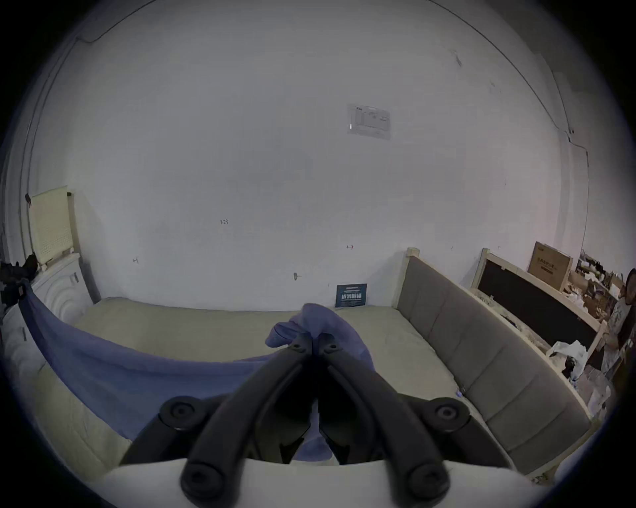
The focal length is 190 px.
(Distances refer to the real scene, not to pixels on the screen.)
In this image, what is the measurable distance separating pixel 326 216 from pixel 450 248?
881mm

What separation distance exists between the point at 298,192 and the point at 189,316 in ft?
2.78

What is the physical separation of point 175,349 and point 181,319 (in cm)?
21.9

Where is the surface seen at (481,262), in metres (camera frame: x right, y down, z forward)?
(1.334, 0.066, 1.157)

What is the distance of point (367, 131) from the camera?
75.9 centimetres

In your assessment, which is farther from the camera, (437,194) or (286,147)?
(437,194)

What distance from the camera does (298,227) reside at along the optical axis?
2.854 ft

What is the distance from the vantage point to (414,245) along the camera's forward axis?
100.5 centimetres

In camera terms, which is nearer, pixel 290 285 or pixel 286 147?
pixel 286 147

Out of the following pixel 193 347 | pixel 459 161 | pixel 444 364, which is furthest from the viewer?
pixel 459 161

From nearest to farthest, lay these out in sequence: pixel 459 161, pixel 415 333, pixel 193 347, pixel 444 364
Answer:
pixel 444 364
pixel 193 347
pixel 415 333
pixel 459 161

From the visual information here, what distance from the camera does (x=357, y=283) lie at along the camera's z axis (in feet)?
3.37

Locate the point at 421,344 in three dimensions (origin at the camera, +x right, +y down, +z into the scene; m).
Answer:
(0.448, 0.391, 0.677)

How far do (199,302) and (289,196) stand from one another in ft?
2.51

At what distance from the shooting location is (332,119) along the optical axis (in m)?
0.72

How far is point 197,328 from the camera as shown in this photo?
0.74 meters

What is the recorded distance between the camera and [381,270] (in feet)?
3.36

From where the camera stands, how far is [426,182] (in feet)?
2.91

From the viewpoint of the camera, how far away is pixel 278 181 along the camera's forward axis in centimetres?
78.2

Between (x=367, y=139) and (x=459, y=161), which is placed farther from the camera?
(x=459, y=161)

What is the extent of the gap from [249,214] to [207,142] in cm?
40.7

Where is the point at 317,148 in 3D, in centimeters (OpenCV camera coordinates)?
(-0.2, -47.2, 75.8)

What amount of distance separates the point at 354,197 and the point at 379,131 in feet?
1.21
